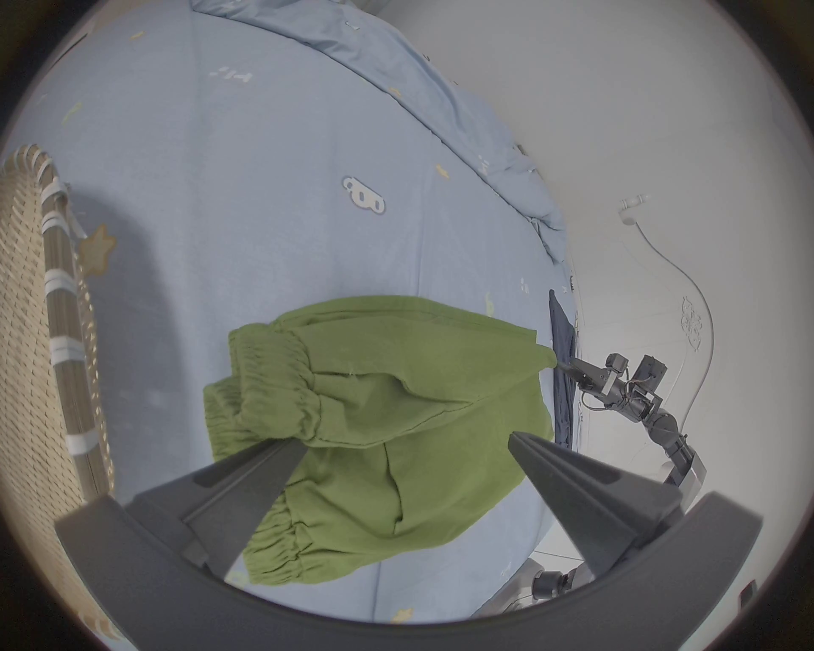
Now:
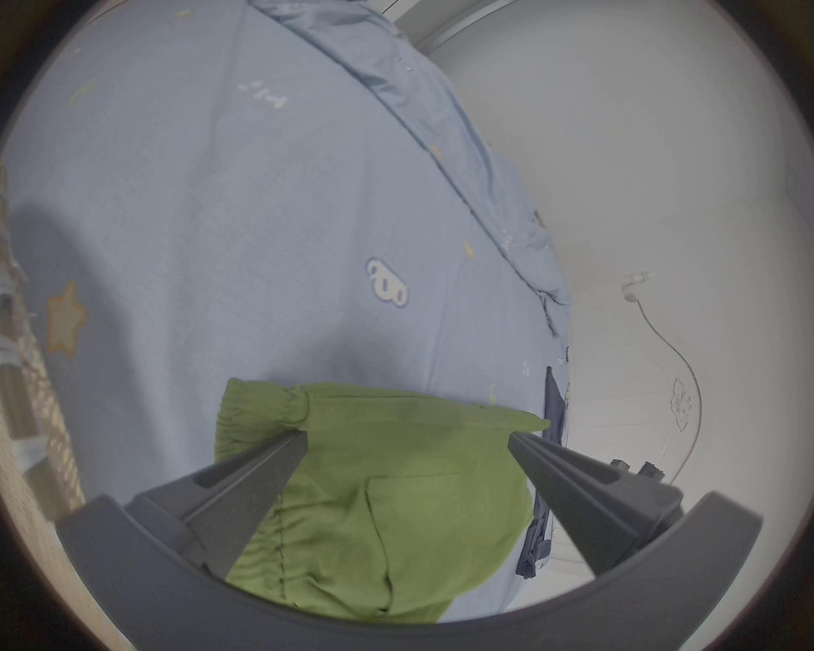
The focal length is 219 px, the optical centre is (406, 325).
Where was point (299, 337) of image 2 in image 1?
[290, 235]
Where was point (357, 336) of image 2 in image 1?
[341, 235]
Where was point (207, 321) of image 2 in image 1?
[214, 228]
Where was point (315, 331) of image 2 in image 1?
[303, 230]
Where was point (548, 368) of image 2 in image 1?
[551, 291]
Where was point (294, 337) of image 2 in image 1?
[286, 235]
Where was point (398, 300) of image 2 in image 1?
[376, 208]
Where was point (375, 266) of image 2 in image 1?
[350, 182]
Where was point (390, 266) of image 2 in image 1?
[364, 182]
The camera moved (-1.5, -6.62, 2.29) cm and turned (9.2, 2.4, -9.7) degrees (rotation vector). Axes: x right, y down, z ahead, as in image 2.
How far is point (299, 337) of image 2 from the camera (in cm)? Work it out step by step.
Same point in image 1: (290, 235)
Lens distortion: too large to triangulate
Estimated depth ≈ 13.2 cm
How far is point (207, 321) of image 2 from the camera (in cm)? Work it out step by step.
Same point in image 1: (214, 228)
Lens distortion: too large to triangulate
Estimated depth ≈ 9.4 cm
